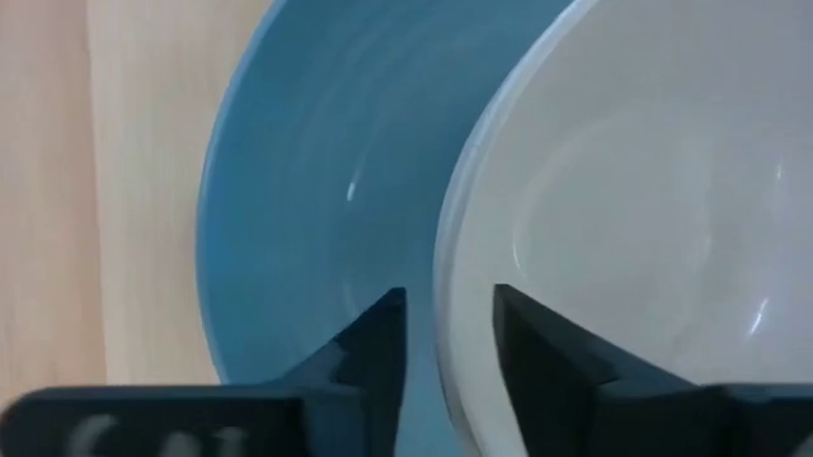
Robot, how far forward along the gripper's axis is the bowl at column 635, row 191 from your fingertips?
3.2 cm
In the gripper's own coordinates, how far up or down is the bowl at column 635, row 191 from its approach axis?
Up by 2.3 cm
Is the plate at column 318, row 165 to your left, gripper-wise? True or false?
True
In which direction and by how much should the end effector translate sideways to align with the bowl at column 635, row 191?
Right by 6.2 cm
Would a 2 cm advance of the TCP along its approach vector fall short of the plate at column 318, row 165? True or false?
True
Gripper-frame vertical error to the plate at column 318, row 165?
Up by 3.1 cm
